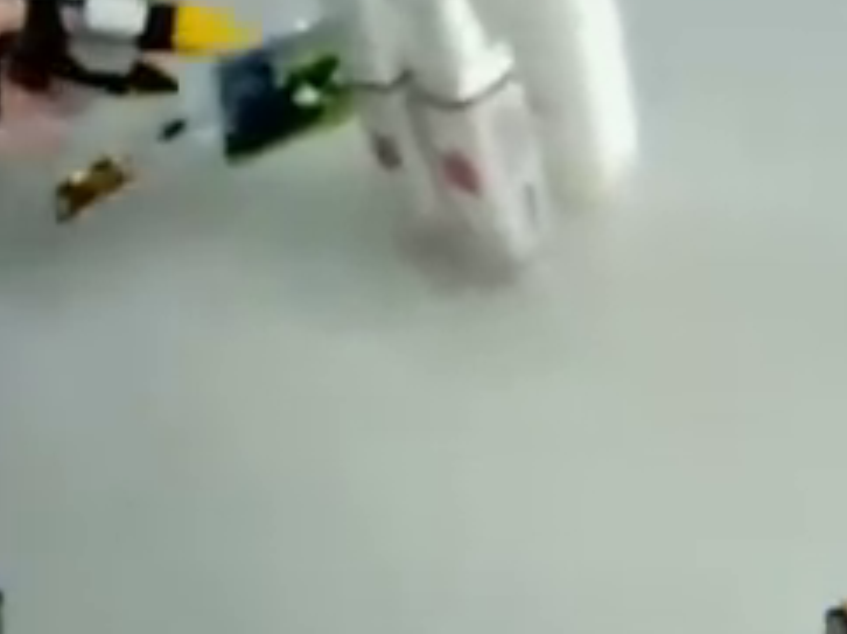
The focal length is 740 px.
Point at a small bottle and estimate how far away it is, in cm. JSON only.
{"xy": [467, 99], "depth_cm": 22.5}
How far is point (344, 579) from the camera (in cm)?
21.2
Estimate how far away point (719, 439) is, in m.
0.205
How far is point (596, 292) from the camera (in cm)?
26.3
